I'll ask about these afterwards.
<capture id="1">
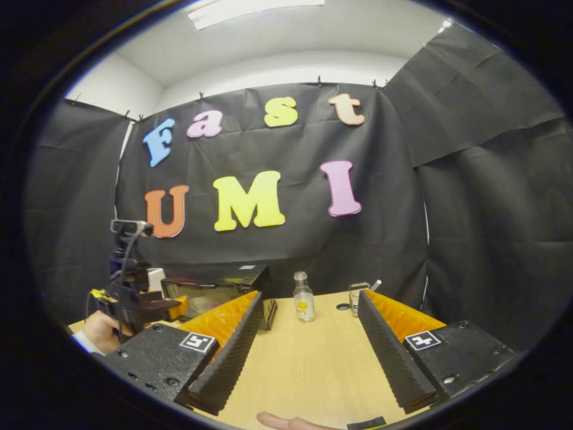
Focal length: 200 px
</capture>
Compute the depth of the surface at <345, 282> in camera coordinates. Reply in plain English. About 83.5 centimetres from the camera.
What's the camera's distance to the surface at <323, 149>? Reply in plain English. Estimated at 89.0 centimetres.
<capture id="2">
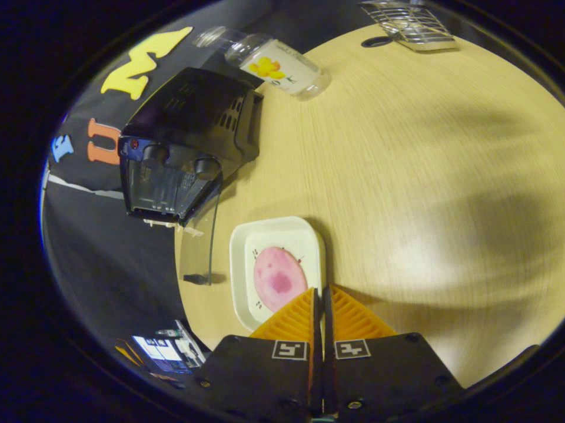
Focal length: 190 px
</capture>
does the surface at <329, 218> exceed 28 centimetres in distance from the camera nope
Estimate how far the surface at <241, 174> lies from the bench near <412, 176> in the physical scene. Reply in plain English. 25.5 centimetres
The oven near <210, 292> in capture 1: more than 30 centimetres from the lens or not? yep
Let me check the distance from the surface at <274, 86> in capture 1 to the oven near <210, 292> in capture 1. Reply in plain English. Best guess: 128.1 centimetres.
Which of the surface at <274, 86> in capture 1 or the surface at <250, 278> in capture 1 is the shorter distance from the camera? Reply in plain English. The surface at <250, 278> in capture 1, it seems.
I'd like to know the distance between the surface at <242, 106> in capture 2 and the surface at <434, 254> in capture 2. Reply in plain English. ~35.4 centimetres
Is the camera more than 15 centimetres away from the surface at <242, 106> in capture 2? yep
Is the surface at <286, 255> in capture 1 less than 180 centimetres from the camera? yep
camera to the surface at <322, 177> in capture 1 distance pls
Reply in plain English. I'd say 88.7 centimetres.
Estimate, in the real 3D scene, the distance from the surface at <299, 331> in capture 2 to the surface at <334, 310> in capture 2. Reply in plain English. Straight line: 3.1 centimetres.
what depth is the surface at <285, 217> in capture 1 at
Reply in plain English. 88.8 centimetres, roughly.
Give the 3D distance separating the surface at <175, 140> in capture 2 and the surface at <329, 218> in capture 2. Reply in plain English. It comes to 20.6 centimetres.
